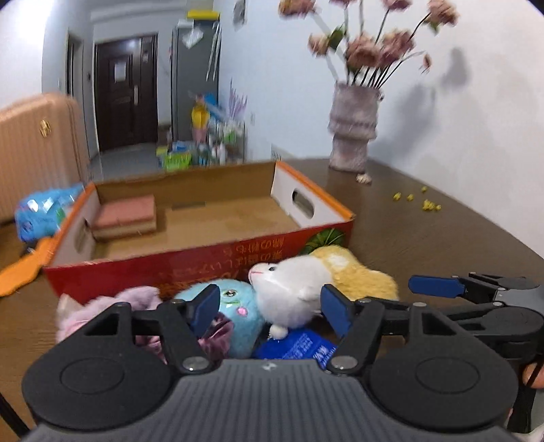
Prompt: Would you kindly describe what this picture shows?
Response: A black gripper is held over a dark table with crumpled, colourful cloth-like items in front of an open dark red box, with a vase of pink flowers behind.

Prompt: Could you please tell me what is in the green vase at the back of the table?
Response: The vase is pinkish-grey; it holds pink flowers.

Prompt: If you measured straight from the spot at pixel (149, 145) to the spot at pixel (379, 269) with a ruler, what would you get?
Response: 4.546 metres

Prompt: What's the distance from my viewpoint to the spot at pixel (379, 269)?
Response: 0.305 metres

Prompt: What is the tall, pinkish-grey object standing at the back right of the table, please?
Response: A vase of flowers.

